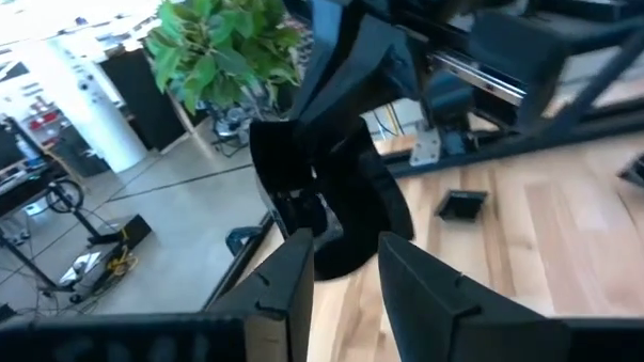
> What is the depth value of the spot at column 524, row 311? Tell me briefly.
Looks like 0.06 m.
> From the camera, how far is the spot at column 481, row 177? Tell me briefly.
Roughly 0.55 m.
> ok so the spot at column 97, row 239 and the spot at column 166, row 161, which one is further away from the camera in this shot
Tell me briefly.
Probably the spot at column 166, row 161.
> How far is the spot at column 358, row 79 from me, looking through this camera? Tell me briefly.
The camera is 0.18 m from the spot at column 358, row 79.
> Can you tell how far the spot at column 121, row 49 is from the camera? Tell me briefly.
The spot at column 121, row 49 sits about 4.60 m away.
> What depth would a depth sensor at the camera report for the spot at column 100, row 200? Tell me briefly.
4.62 m.
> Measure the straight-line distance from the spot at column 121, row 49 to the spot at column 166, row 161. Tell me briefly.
Roughly 1.64 m in a straight line.
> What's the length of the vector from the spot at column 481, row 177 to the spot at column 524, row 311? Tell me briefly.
Straight line: 0.53 m.
